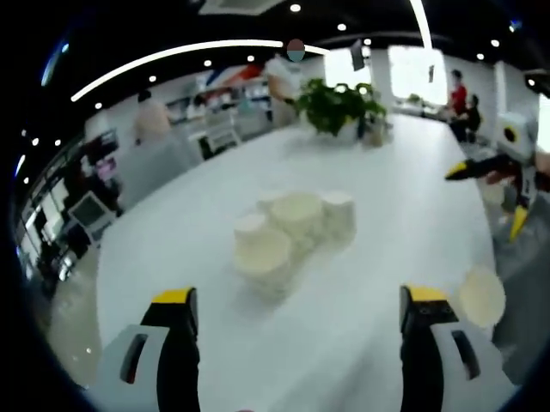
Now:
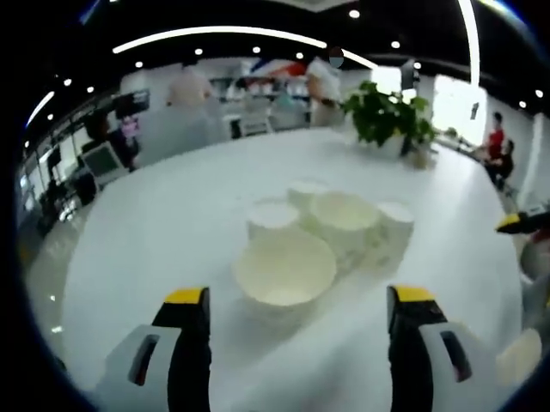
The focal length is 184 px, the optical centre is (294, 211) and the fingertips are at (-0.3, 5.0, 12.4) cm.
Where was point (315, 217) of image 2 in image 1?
[276, 217]
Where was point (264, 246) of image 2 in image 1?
[247, 244]
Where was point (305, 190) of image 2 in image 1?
[270, 197]
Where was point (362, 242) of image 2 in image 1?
[314, 225]
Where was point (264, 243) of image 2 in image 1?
[246, 242]
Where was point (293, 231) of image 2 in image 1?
[262, 230]
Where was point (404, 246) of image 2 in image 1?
[350, 221]
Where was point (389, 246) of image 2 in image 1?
[336, 223]
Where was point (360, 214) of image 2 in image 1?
[309, 205]
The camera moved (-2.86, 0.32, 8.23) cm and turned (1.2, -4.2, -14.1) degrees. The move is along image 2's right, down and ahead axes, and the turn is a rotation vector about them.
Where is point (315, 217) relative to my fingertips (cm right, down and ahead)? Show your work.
Same point in image 1: (276, 217)
Lens distortion: small
Corrected for the turn = (276, 217) rotated by (-1.2, 4.2, 14.1) degrees = (288, 218)
Shift in x = 288 - 315 = -27 px
Pixels from centre = 288 - 294 = -6 px
Depth = (focal length * move right - pixels from centre * move ahead) / shift = (184 * (-2.86) - (-6) * 8.23) / (-27) = (-526.24 - (-49.38)) / (-27) = -476.86 / (-27) = 17.7 cm
Right of the camera = (x - centre x) * depth / focal length = (315 - 294) * 17.7 / 184 = 2.0 cm
Down from the camera = (y - centre y) * depth / focal length = (217 - 211) * 17.7 / 184 = 0.6 cm
From the fingertips = (right, down, depth) - fingertips = (2.0, 0.6, 17.7) - (-0.3, 5.0, 12.4) = (2.3, -4.4, 5.3) cm
Between the fingers? no
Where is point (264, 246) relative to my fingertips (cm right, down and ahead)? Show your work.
Same point in image 1: (247, 244)
Lens distortion: too large to triangulate
Estimated depth: about 14.6 cm
Right of the camera = (x - centre x) * depth / focal length = (264 - 294) * 14.6 / 184 = -2.4 cm
Down from the camera = (y - centre y) * depth / focal length = (246 - 211) * 14.6 / 184 = 2.8 cm
From the fingertips = (right, down, depth) - fingertips = (-2.4, 2.8, 14.6) - (-0.3, 5.0, 12.4) = (-2.1, -2.2, 2.2) cm
Between the fingers? no
